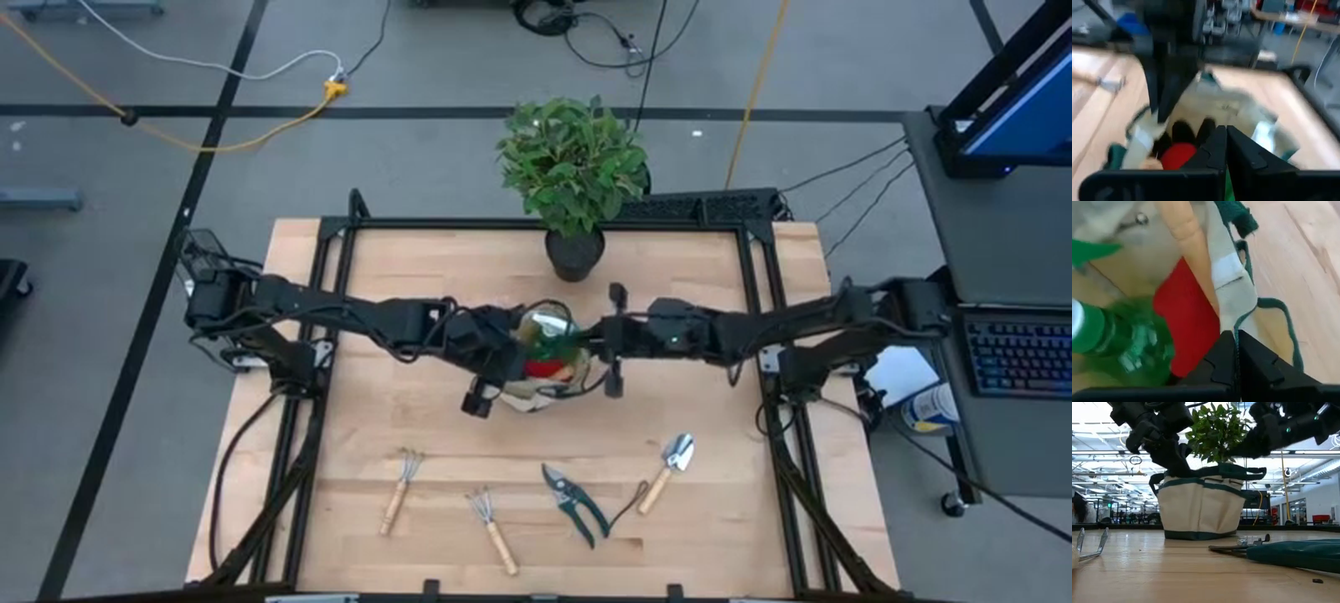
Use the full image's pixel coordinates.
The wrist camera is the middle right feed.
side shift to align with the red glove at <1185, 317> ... 1.0in left
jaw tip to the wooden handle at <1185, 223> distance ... 2.5in
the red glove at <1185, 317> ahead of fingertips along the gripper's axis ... 1.2in
